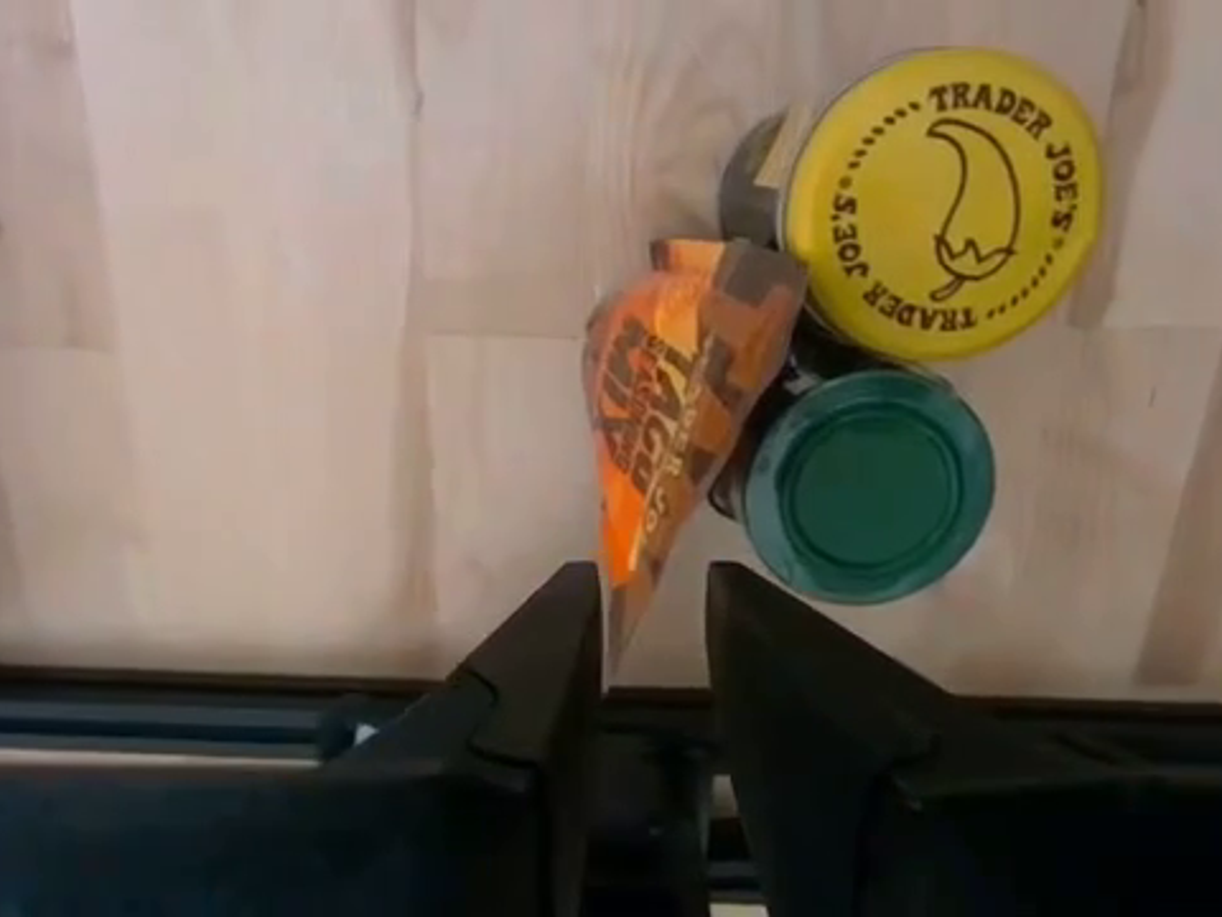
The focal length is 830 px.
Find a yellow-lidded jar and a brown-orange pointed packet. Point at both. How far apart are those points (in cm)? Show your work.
Yellow-lidded jar: pixel (945, 197), depth ≈ 12.6 cm
Brown-orange pointed packet: pixel (683, 383), depth ≈ 15.5 cm
Difference in the image plane ≈ 4.5 cm
Depth difference = 15.5 - 12.6 = 2.9 cm
Total distance = √(difference in the image plane² + depth difference²) = √(4.5² + 2.9²) = 5.4 cm
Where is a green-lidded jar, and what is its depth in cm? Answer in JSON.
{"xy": [866, 485], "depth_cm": 14.1}
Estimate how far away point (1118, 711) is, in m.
0.28
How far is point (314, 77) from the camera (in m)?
0.22
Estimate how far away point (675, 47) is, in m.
0.22
